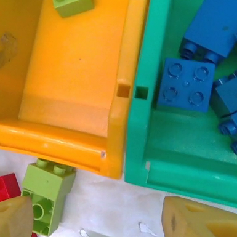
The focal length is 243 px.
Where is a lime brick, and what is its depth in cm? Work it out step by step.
Pixel: (47, 195)
Edge pixels: (22, 190), (64, 203)
Size in the image = √((64 − 22)² + (203 − 190)²) = 44 px
Actual size ≈ 3.7 cm
Depth = focal length × actual size / size in the image = 243 × 3.7 / 44 = 20.4 cm
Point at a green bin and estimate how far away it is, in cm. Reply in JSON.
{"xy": [157, 151], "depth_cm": 18.2}
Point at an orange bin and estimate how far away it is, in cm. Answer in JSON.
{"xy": [47, 71], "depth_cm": 22.4}
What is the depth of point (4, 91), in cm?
20.2
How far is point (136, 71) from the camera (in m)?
0.128
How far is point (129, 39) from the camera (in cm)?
13.1
